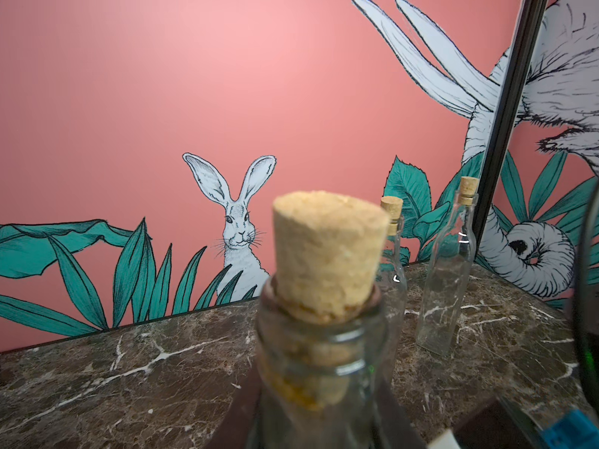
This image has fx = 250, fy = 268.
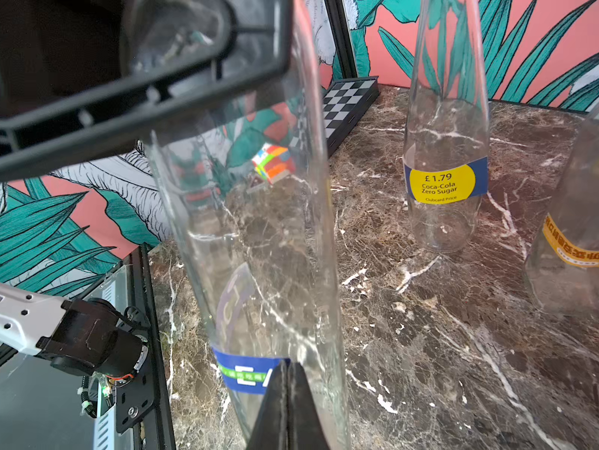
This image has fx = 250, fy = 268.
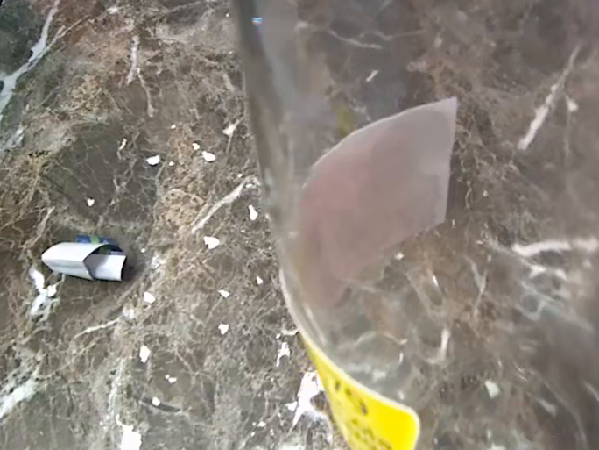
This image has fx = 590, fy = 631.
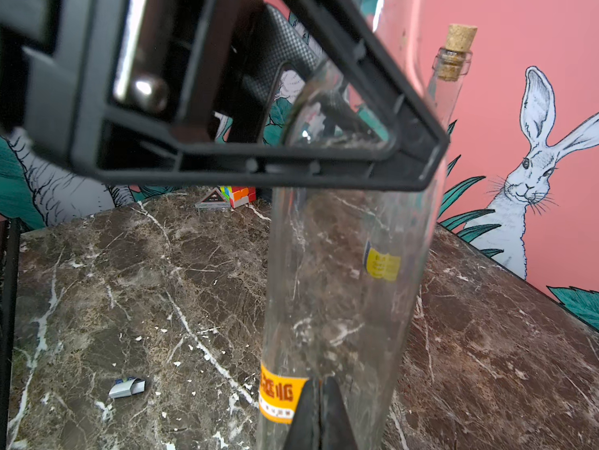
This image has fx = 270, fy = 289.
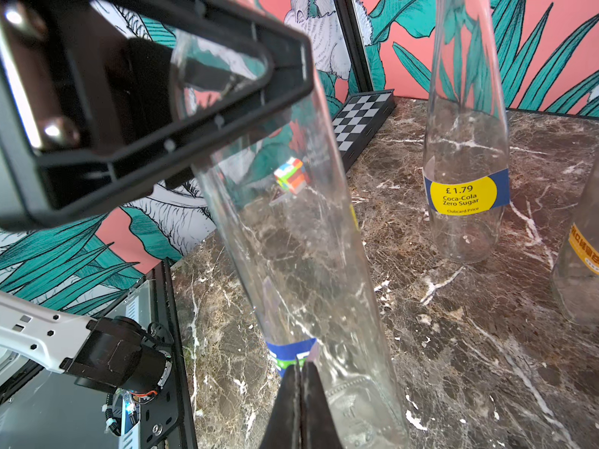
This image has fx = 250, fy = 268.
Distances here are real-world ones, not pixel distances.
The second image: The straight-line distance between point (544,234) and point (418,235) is 5 in.
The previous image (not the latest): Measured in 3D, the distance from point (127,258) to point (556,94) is 28 in.
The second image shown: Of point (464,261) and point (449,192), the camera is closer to point (449,192).
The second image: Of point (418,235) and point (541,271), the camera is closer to point (541,271).
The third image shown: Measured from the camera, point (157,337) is 11 in away.
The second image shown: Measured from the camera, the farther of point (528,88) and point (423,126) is point (528,88).
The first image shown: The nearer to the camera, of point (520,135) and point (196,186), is point (196,186).
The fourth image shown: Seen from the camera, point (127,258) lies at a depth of 19 in.
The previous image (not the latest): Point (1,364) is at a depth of 14 in.
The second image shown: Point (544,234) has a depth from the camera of 9 in.
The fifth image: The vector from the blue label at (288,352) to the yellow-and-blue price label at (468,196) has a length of 9 in.
